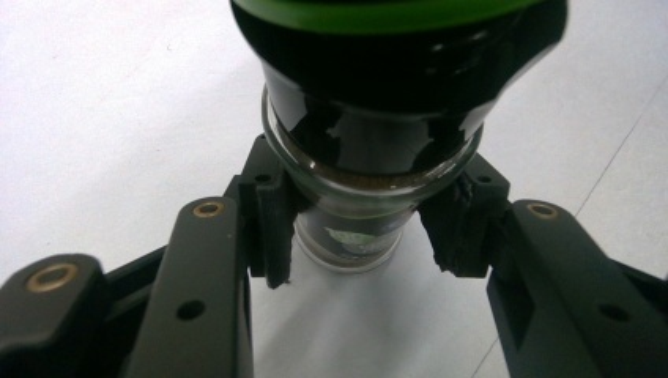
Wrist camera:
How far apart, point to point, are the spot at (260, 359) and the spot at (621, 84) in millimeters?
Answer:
~206 millimeters
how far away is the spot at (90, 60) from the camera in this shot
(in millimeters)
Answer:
~166 millimeters
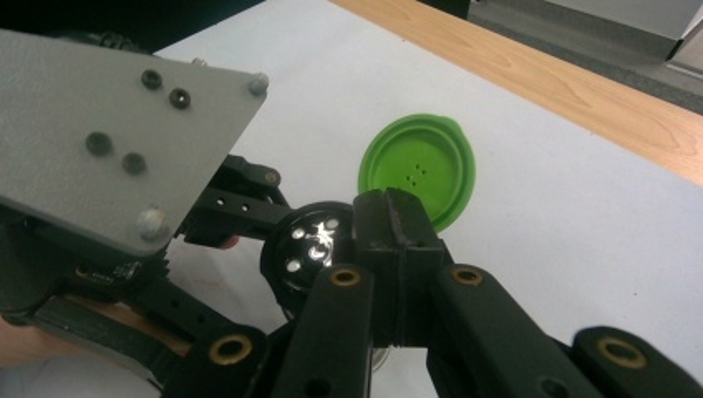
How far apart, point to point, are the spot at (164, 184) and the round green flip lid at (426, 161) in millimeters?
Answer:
~81 millimeters
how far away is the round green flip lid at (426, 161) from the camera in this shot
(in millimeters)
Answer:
~119 millimeters
